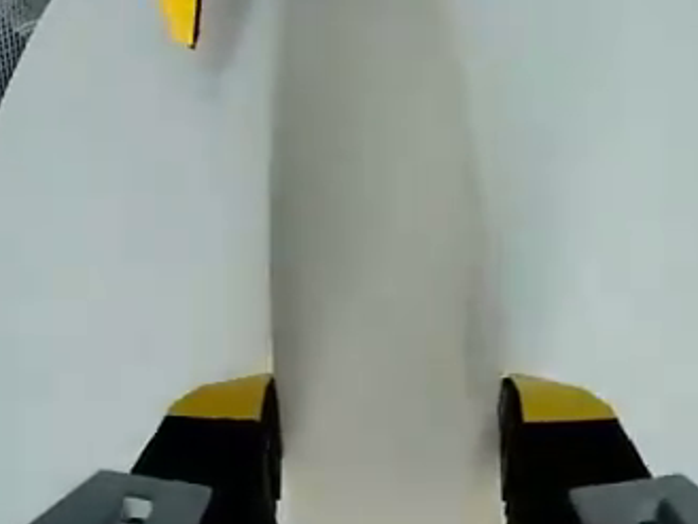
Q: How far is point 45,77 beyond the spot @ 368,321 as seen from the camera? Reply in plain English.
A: The additional distance from the camera to point 45,77, beyond the spot @ 368,321, is 4.3 cm.
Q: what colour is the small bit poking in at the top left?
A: It's yellow with a dark edge.
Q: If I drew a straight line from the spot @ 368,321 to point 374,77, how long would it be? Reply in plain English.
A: In the real scene, the spot @ 368,321 and point 374,77 are separated by 7.7 cm, point to point.
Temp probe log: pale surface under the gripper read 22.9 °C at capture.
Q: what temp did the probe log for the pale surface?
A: 22.9 °C
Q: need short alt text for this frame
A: Wrist-camera view of a gripper's fingers on either side of a greyish band, with a pale surface around it.
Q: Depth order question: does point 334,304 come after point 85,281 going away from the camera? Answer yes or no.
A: No.
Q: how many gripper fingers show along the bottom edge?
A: Two gripper fingers are visible at the bottom.
